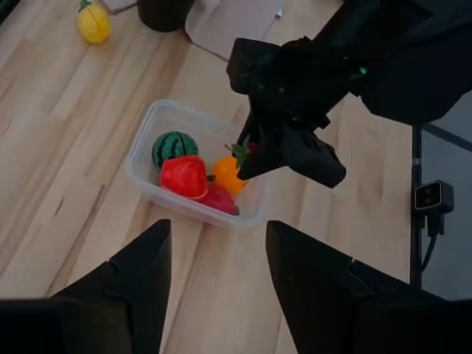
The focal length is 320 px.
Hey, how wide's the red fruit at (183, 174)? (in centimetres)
5.4 cm
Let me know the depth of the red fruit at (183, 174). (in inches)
14.7 in
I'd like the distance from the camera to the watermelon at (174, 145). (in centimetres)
41.0 cm
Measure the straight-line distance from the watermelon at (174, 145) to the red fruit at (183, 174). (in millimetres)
54 mm
